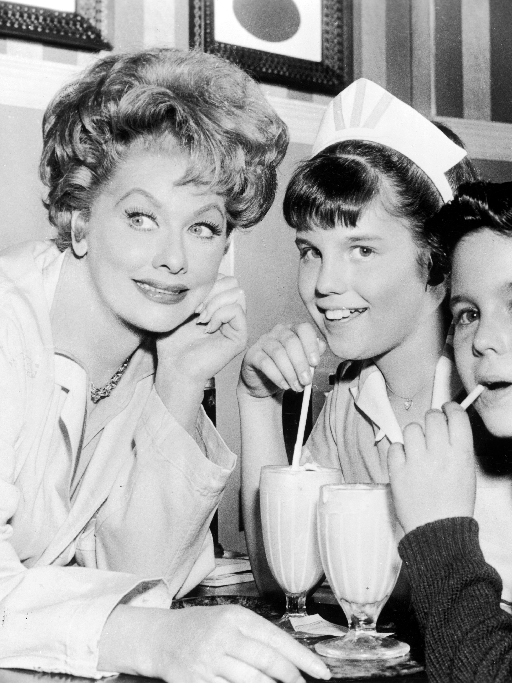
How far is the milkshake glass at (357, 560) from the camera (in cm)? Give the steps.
Edge pixels: (363, 483), (363, 660)
Real span ≈ 21.6 cm
Apparent span = 660 - 483 = 177 px
Focal length ≈ 860 px
Depth = focal length × real span / apparent span = 860 × 21.6 / 177 = 104.9 cm
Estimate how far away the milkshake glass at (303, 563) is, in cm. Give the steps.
Edge pixels: (302, 467), (290, 634)
Real span ≈ 22.3 cm
Apparent span = √((302 - 290)² + (634 - 467)²) = 167 px
Depth = focal length × real span / apparent span = 860 × 22.3 / 167 = 114.8 cm
